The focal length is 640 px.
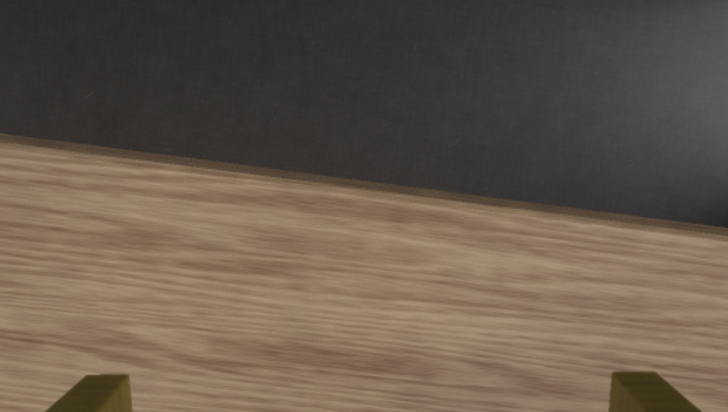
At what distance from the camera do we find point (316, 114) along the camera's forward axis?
2.976 ft

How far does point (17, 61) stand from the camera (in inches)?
34.92

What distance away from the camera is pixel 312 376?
9.80 inches

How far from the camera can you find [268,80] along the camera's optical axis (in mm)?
898

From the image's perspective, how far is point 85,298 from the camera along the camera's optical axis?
9.53 inches

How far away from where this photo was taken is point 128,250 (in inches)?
9.43

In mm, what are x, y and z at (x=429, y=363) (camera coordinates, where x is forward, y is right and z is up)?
(249, 26, -62)

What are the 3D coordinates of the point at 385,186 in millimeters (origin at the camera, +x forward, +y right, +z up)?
(257, 9, 8)

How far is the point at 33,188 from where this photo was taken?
0.235 meters

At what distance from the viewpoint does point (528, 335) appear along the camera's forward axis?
0.248 metres

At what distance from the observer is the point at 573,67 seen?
2.968 feet

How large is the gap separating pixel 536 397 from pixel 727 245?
9.3cm

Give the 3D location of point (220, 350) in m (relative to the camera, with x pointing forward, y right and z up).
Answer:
(0.246, -0.056, -0.056)
